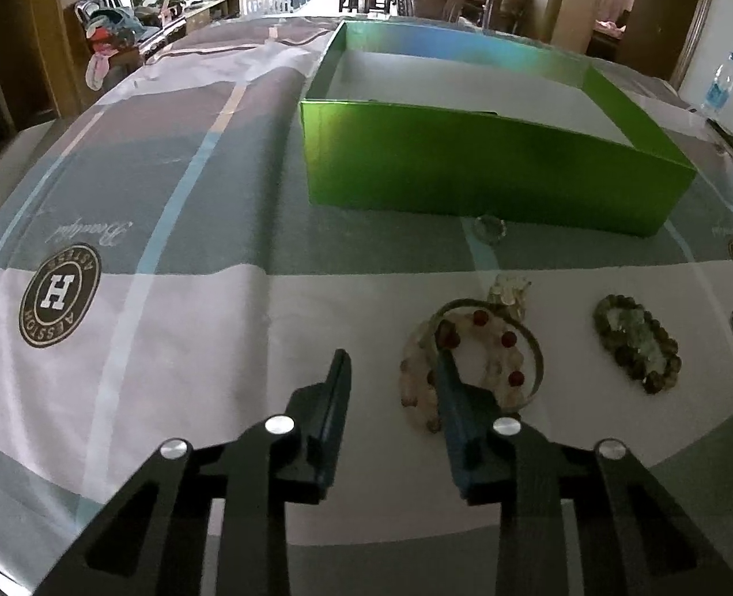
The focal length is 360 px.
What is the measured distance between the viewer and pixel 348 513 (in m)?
0.123

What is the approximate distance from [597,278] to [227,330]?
22.1cm

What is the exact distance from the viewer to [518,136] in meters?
0.163

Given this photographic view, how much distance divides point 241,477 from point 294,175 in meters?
0.210

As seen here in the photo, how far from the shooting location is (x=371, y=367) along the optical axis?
0.159 metres

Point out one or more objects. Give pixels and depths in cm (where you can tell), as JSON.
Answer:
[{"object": "striped grey-and-white tablecloth", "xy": [161, 365], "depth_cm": 15.2}, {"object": "open green cardboard box", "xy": [483, 175], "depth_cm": 18.7}, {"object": "dark green bead bracelet", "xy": [637, 343]}]

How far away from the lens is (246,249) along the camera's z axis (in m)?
0.193

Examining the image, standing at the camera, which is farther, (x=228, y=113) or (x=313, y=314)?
(x=228, y=113)

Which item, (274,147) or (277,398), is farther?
(274,147)

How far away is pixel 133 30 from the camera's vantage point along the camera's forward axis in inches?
66.63

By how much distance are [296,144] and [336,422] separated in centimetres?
23.0

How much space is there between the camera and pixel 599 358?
16.2 centimetres

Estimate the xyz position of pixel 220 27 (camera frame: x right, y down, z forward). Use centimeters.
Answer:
(-29.8, -51.1, 49.4)

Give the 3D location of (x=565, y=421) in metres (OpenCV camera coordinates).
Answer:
(0.094, 0.062, 0.144)

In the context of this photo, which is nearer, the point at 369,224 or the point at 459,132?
the point at 459,132

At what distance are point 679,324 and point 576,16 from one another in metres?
2.382

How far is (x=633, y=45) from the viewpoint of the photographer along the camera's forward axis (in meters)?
1.867

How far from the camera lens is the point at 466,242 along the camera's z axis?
205 mm
